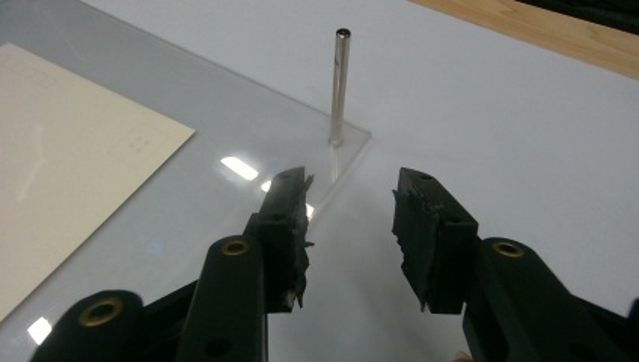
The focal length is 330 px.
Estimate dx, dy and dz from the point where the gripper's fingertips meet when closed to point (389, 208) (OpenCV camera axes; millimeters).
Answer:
(27, 8, 53)

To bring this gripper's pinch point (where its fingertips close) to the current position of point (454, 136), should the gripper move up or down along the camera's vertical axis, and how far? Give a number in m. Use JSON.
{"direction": "up", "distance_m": 0.032}

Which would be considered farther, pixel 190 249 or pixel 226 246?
pixel 190 249

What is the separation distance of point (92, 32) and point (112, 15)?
0.081 feet

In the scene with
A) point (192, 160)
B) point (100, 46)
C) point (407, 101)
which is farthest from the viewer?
point (100, 46)

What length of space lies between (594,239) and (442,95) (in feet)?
0.368

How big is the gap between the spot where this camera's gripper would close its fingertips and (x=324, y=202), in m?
0.055

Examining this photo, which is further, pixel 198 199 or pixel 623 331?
pixel 198 199

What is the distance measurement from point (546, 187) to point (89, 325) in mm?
197

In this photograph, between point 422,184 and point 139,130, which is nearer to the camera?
point 422,184

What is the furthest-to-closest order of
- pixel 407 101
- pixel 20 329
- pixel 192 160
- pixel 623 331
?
pixel 407 101
pixel 192 160
pixel 20 329
pixel 623 331

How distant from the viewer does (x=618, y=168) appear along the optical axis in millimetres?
177

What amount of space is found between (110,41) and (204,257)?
7.95 inches

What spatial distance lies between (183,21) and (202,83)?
8.3 centimetres

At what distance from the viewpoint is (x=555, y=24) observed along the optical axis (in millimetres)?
286

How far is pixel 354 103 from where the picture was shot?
0.207 metres

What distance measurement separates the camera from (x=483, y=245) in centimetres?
7.0

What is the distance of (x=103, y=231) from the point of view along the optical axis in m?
0.159

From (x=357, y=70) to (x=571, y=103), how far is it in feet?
0.450

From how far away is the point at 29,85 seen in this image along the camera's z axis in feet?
0.723

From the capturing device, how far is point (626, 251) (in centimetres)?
15.2

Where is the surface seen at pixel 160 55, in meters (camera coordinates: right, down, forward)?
(-0.116, -0.092, 0.238)

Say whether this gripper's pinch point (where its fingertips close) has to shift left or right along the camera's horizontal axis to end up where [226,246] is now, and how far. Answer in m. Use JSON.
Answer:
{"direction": "left", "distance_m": 0.029}

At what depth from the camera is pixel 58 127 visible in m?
0.198

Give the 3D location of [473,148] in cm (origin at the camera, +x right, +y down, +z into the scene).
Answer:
(8.8, -1.8, 18.6)

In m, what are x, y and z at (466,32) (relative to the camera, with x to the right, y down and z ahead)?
(0.113, -0.113, 0.249)

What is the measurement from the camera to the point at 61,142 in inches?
7.54
